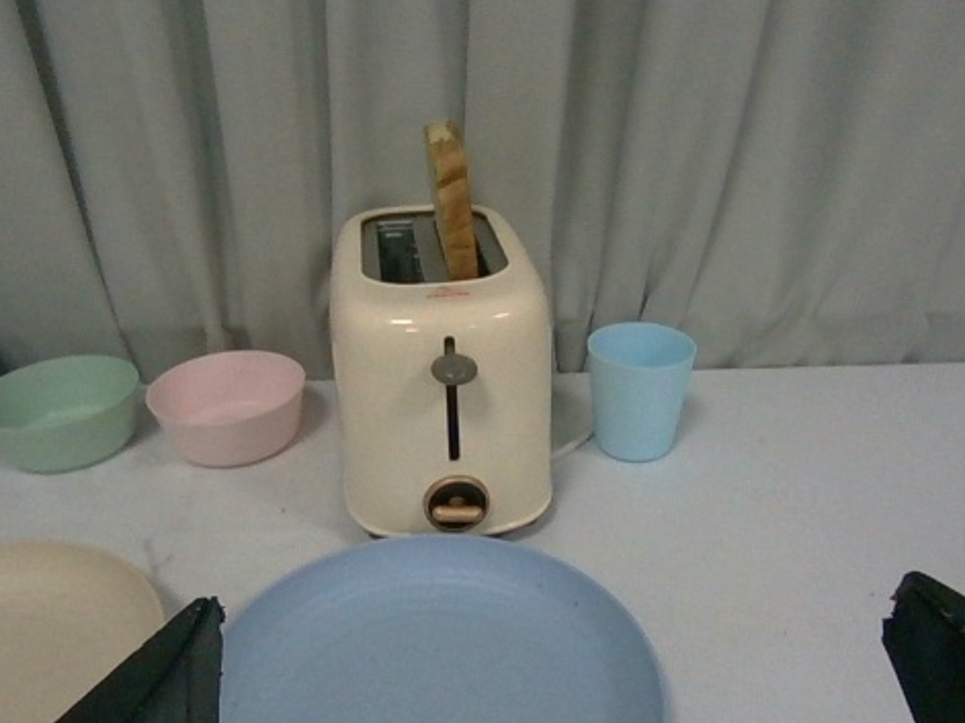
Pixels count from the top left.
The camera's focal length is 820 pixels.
Q1. How far left or right should I steer the arm to line up with the light blue plate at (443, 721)? Answer in a sentence.
A1. I'd say 0.015 m left.

Q2. Is the light blue plate still farther away than 0.16 m along the line the tool tip is pointing? (yes/no)
A2. Yes

